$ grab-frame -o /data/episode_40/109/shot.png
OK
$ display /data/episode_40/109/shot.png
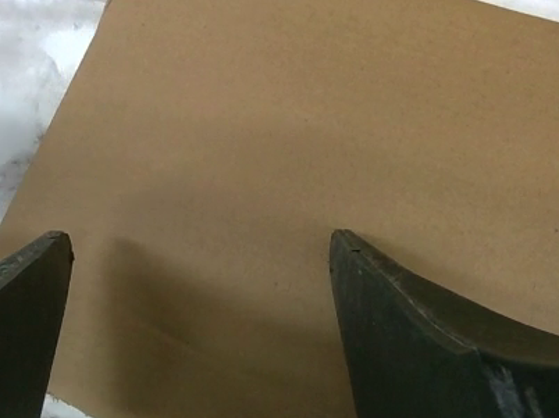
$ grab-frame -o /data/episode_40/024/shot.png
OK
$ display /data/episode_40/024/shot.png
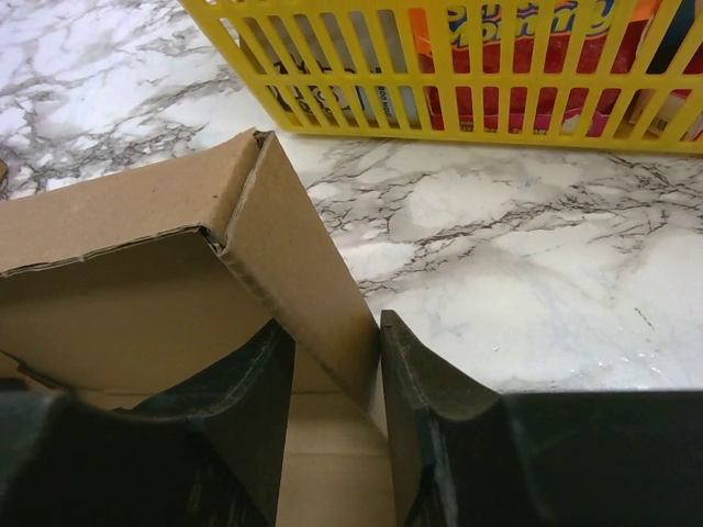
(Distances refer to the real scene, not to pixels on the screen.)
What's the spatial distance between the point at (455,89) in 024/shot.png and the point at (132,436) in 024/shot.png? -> About 24cm.
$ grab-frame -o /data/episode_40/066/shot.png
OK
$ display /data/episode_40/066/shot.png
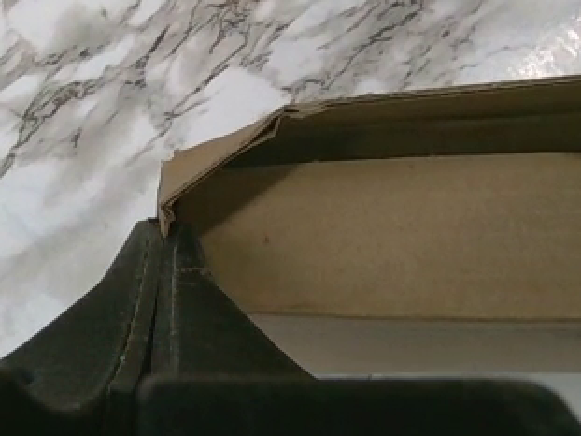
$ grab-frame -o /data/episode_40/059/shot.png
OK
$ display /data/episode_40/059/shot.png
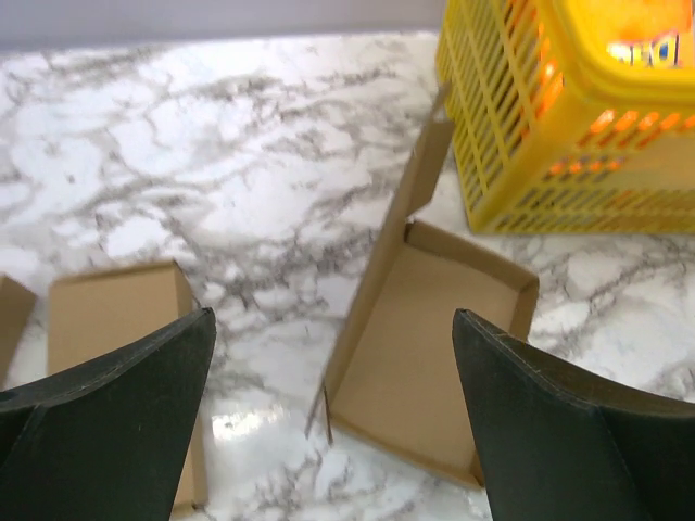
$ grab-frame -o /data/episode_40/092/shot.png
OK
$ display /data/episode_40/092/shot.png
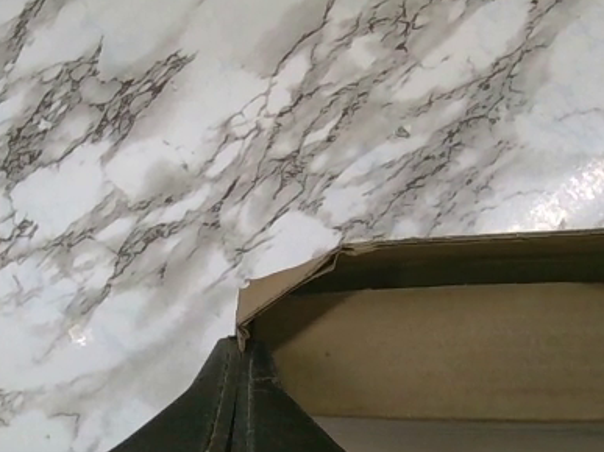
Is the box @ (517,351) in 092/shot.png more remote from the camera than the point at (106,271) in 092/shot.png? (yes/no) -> No.
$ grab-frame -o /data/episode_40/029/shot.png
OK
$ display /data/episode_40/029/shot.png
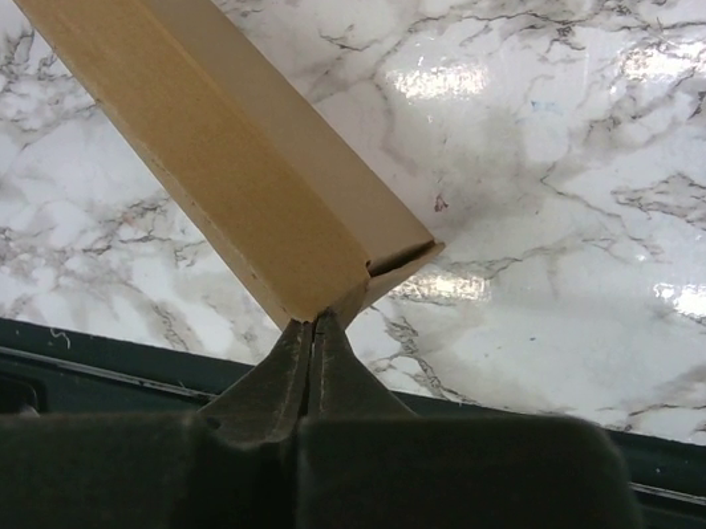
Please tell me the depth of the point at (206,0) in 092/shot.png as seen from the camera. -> About 33cm.
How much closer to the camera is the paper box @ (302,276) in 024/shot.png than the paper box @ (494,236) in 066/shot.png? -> 3cm.
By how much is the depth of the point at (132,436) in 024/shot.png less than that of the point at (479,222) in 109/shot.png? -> 12cm.
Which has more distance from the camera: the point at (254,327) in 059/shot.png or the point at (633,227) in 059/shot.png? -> The point at (633,227) in 059/shot.png.
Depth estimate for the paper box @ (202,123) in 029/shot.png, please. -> About 17cm.
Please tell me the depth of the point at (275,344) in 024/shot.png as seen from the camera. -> About 11cm.
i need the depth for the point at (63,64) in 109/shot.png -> About 23cm.
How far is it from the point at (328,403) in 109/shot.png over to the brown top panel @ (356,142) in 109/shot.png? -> About 8cm.
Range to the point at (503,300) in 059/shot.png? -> About 42cm.
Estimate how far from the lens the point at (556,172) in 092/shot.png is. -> About 27cm.
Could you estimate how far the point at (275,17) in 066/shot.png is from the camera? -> About 28cm.
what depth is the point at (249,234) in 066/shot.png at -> About 15cm.
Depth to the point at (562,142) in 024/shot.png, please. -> About 25cm.
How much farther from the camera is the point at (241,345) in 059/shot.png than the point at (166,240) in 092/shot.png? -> 7cm.
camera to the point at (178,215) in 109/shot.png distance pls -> About 18cm.
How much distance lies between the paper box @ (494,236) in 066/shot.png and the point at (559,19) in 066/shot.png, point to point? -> About 15cm.
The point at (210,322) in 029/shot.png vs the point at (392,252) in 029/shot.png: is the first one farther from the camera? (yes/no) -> Yes.
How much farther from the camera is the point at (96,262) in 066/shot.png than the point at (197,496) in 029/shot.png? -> 25cm.
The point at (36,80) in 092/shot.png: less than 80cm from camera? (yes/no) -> Yes.
